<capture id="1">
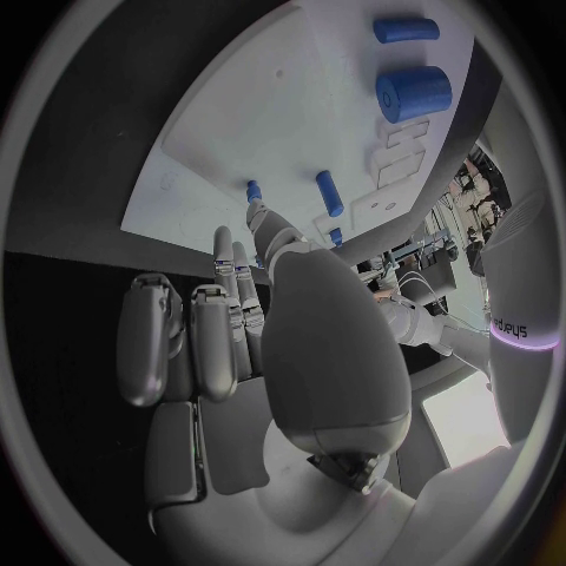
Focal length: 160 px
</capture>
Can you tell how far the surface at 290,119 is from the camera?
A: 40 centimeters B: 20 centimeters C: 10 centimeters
C: 10 centimeters
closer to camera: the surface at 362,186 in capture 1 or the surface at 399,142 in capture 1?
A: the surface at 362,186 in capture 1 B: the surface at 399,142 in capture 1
B: the surface at 399,142 in capture 1
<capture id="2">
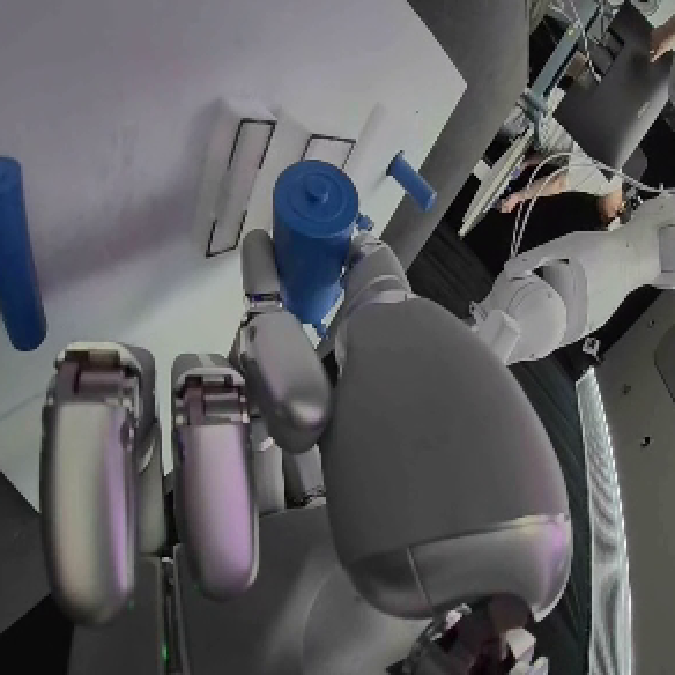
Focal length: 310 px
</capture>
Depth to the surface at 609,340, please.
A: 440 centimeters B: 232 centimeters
B: 232 centimeters
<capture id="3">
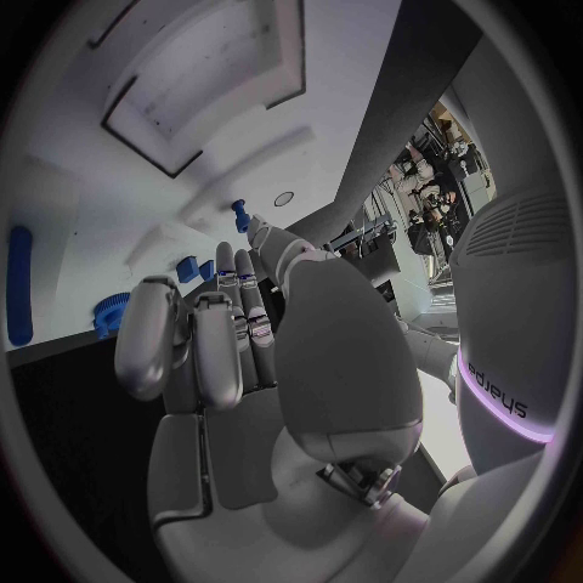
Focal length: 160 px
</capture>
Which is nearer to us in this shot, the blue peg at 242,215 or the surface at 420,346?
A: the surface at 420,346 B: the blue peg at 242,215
B: the blue peg at 242,215
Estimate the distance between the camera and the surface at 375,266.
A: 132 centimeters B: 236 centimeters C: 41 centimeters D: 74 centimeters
A: 132 centimeters
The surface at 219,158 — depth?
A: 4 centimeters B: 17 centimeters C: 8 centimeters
C: 8 centimeters
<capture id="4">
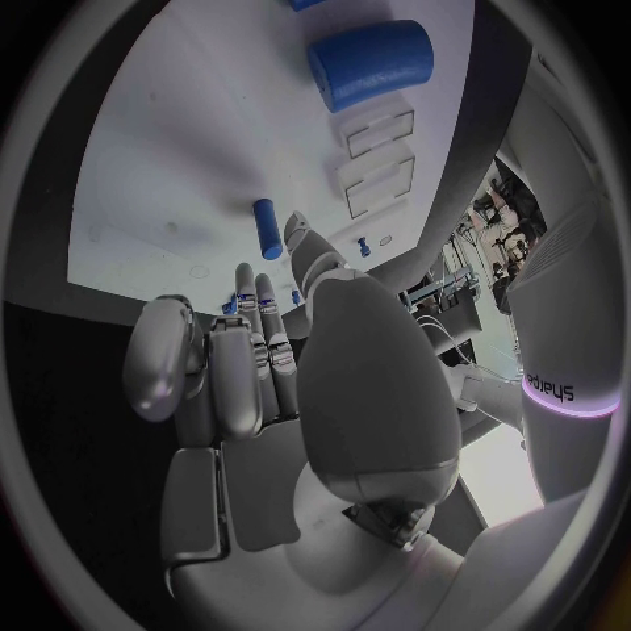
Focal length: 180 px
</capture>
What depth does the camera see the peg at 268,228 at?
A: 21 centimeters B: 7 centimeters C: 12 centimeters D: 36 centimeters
C: 12 centimeters
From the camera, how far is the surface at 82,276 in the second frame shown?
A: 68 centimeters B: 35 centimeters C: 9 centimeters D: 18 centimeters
C: 9 centimeters
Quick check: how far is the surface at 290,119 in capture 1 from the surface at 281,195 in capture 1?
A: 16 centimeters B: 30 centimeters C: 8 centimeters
C: 8 centimeters
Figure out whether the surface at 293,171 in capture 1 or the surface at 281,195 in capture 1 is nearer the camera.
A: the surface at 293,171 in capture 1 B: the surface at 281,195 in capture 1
A: the surface at 293,171 in capture 1
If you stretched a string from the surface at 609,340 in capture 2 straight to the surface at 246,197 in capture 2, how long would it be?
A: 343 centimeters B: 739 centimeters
A: 343 centimeters
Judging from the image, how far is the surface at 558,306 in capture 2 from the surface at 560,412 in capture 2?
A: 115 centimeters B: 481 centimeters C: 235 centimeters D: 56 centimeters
C: 235 centimeters
